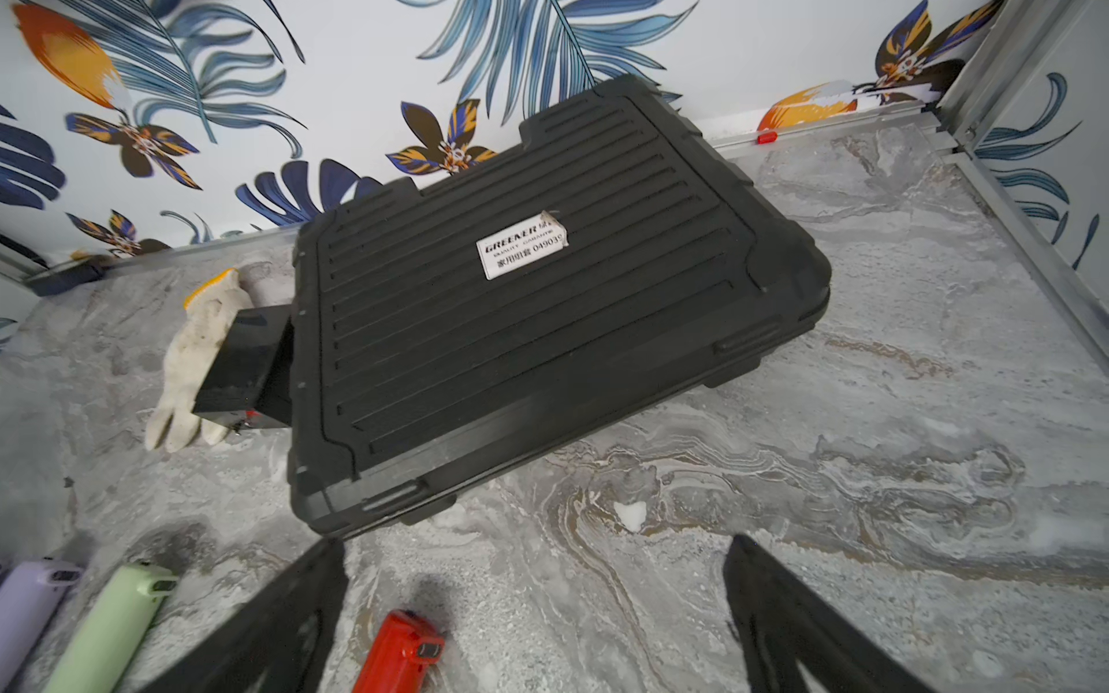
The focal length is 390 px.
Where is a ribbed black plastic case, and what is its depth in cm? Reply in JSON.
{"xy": [540, 360], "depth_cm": 24.2}
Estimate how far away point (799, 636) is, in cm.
7.4
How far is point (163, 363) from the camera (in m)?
0.44
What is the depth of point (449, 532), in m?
0.28
